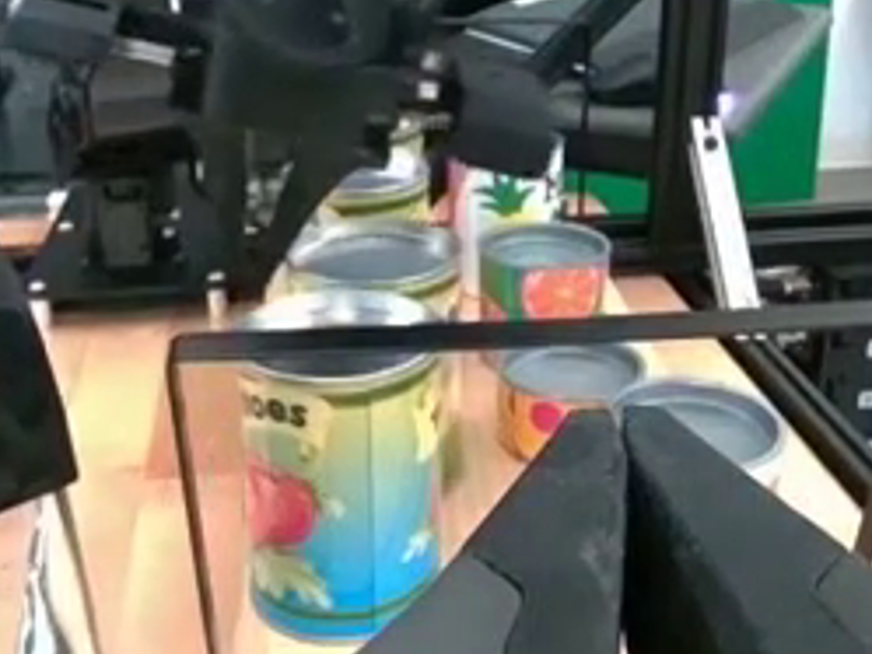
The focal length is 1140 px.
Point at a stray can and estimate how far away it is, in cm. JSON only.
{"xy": [544, 260], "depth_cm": 53.7}
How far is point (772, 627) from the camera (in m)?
0.07
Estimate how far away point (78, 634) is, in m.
0.24
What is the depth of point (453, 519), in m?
0.42
